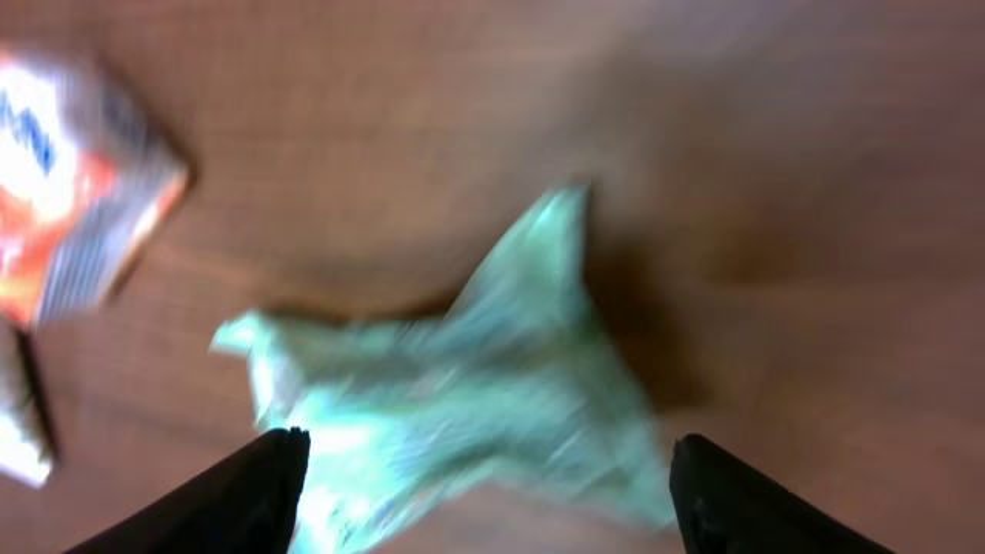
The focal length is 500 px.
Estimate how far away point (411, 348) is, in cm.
15.2
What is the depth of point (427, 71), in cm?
13.1
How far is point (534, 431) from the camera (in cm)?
14.6
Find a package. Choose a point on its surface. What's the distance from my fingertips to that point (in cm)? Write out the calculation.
Where the fingertips would meet: at (486, 458), depth ~ 9.5 cm
Package: at (94, 176), depth ~ 13.6 cm
Forward = object depth - fingertip depth = 13.6 - 9.5 = 4.1 cm
Right of the fingertips ~ -10.8 cm
Down from the fingertips ~ -6.2 cm
Straight-line distance = sqrt(forward**2 + right**2 + down**2) = sqrt(4.1**2 + (-10.8)**2 + (-6.2)**2) = 13.1 cm
